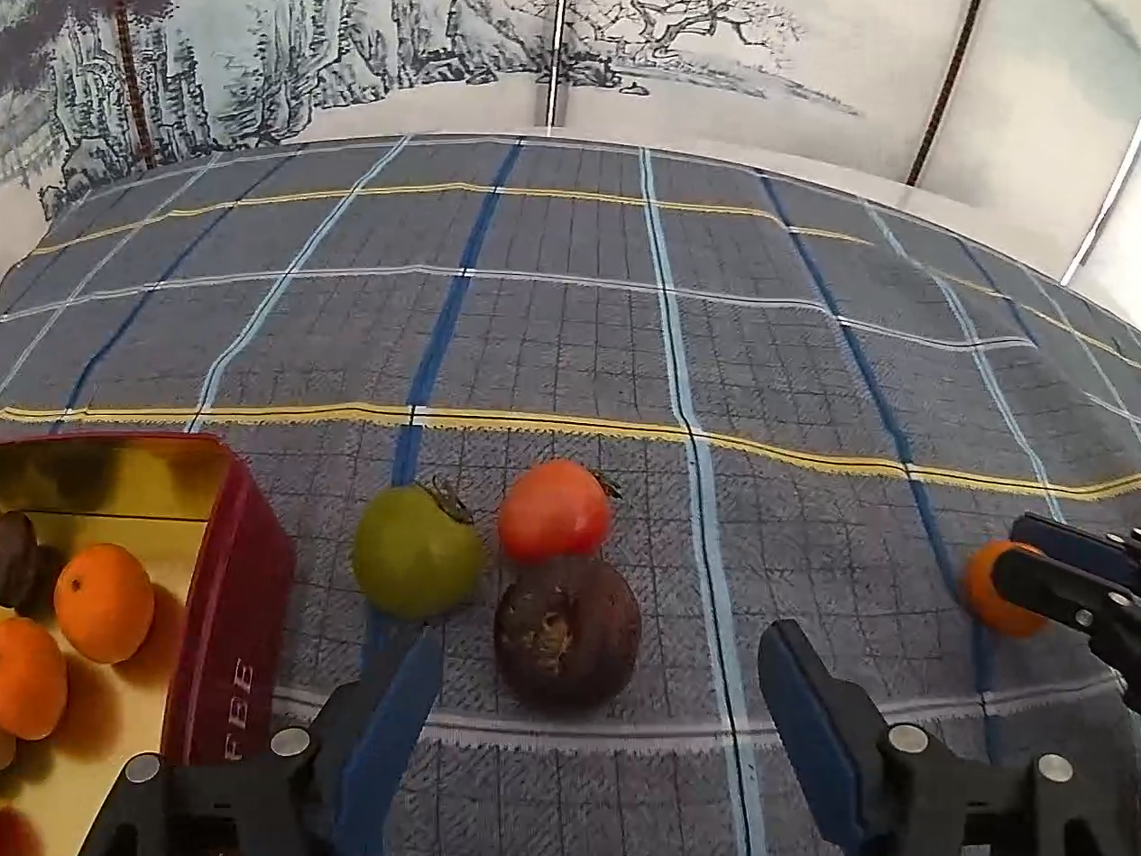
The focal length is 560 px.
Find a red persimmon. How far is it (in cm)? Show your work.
Location: (555, 510)
Opposite edges: (498, 519), (612, 499)
Span in pixels = √((612 - 498)² + (519 - 499)²) = 116 px
Actual span ≈ 3.4 cm
Distance = focal length · actual span / span in pixels = 560 · 3.4 / 116 = 16.4 cm
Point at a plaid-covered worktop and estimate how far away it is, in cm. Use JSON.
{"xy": [697, 323], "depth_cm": 26.2}
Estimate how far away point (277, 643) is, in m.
0.142
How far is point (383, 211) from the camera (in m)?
0.307
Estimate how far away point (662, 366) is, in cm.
23.8
